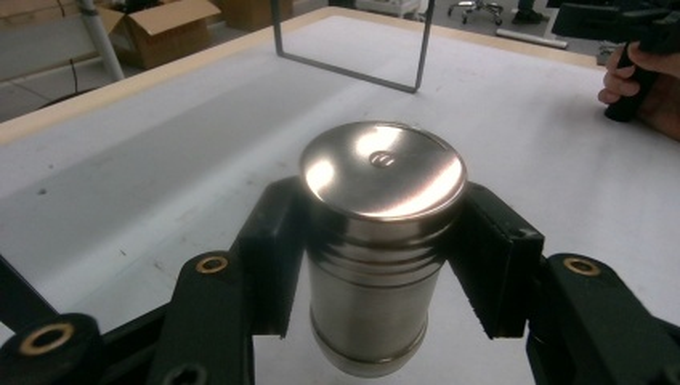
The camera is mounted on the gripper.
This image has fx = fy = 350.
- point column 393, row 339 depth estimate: 8.8 centimetres
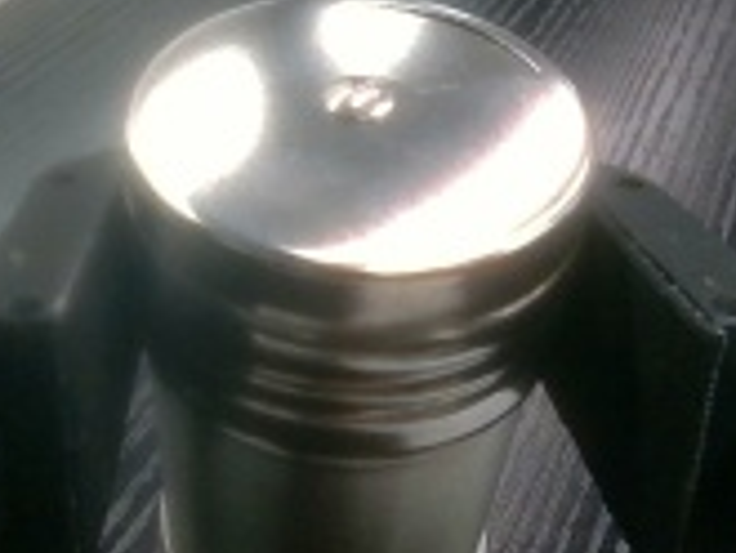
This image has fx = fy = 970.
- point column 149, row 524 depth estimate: 14.1 centimetres
